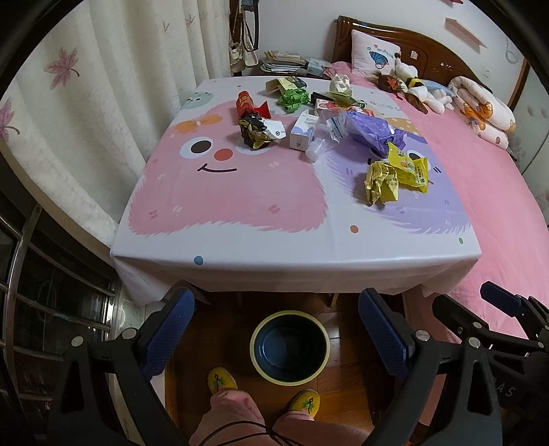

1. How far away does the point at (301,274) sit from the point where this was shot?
about 27.1cm
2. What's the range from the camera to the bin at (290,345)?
about 75.7cm
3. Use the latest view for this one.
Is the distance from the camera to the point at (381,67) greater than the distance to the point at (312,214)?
yes
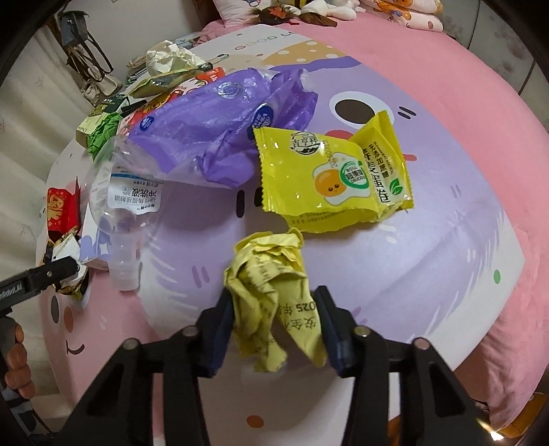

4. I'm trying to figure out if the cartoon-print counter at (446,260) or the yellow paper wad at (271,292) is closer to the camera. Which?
the yellow paper wad
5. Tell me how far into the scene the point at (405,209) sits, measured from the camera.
about 13.4cm
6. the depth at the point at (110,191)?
about 12.5cm
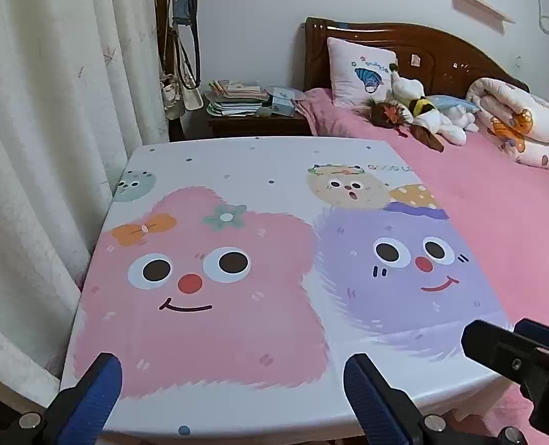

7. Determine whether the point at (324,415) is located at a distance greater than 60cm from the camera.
no
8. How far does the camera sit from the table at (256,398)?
about 29.5cm
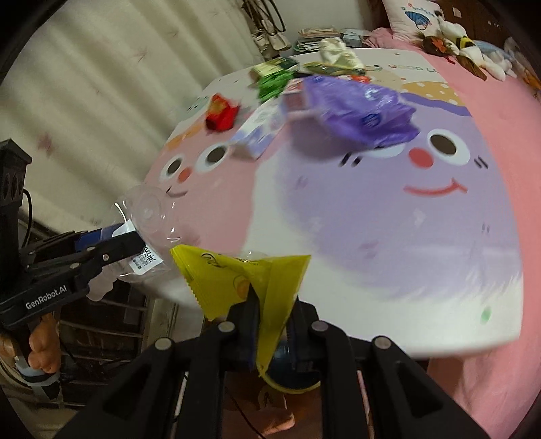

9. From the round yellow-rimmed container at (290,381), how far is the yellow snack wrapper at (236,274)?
about 62.8cm
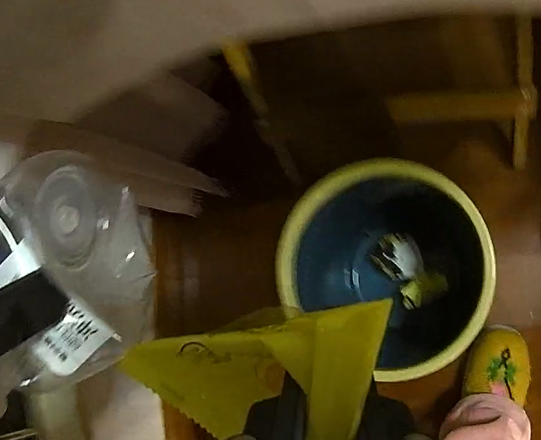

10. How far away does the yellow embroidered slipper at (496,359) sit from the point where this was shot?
about 49.3cm
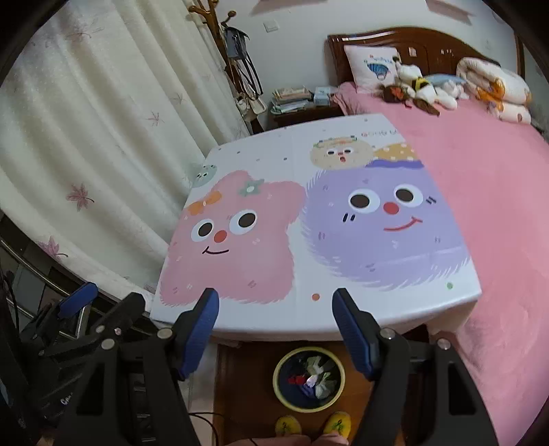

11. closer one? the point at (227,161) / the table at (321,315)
the table at (321,315)
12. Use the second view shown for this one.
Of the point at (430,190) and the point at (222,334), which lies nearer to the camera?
the point at (222,334)
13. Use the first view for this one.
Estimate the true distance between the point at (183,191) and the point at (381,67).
about 144.4cm
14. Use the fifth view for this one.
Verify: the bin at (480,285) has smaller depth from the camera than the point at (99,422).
yes
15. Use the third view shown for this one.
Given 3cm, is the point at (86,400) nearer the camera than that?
no
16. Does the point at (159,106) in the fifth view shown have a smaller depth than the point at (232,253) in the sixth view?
no
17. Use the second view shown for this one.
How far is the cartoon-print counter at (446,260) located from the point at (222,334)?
about 15.7cm
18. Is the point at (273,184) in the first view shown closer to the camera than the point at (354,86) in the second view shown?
no
